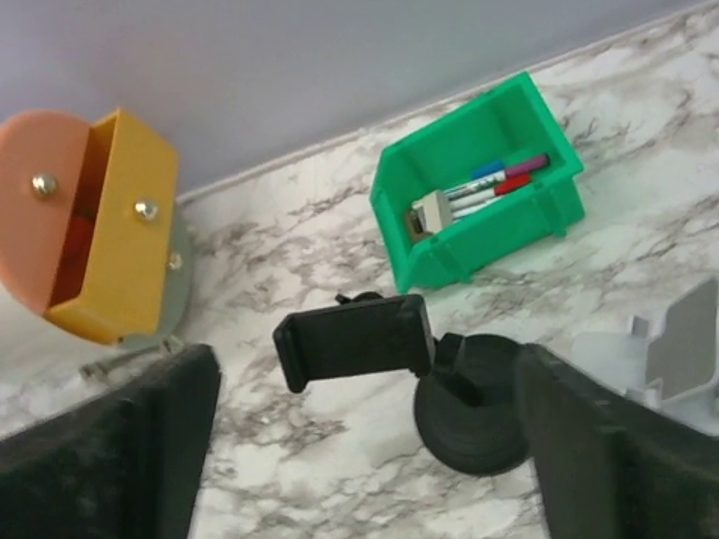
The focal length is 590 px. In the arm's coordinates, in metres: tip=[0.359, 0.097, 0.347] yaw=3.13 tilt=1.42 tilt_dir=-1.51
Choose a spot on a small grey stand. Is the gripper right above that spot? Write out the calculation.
Small grey stand: pixel (674, 370)
Going straight down, the gripper lands at: (594, 528)
Offset right in the image ~ 0.072 m
Offset up in the image ~ 0.072 m
Image right, in the arm's axes = (cos(yaw), sin(yaw)) = (cos(3.13), sin(3.13)) = (-1.000, 0.012)
Image up, in the arm's axes = (-sin(yaw), cos(yaw)) = (-0.012, -1.000)
Move = offset right * image right + offset up * image up = 0.072 * (-1.000, 0.012) + 0.072 * (-0.012, -1.000) = (-0.073, -0.071) m
New position = tip + move = (0.359, 0.097) + (-0.073, -0.071) = (0.286, 0.026) m
Distance to move = sqrt((-0.073)**2 + (-0.071)**2) = 0.102 m
Lined up (within 0.02 m)? 0.102 >= 0.02, so no
